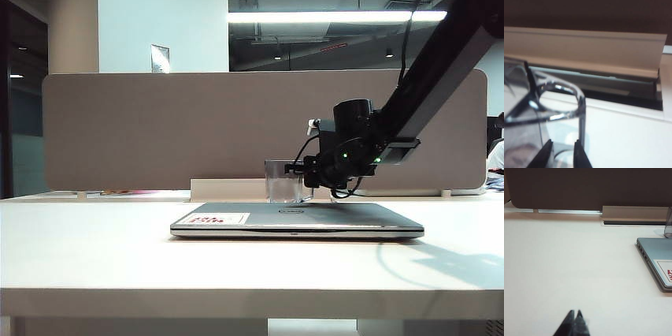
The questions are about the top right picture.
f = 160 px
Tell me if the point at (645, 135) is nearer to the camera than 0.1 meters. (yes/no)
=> No
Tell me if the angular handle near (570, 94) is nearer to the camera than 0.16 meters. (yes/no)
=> No
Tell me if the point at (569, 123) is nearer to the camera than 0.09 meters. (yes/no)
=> No
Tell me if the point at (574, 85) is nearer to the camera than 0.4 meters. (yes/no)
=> Yes
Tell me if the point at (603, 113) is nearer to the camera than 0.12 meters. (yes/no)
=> No
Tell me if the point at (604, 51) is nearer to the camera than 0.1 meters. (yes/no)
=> No
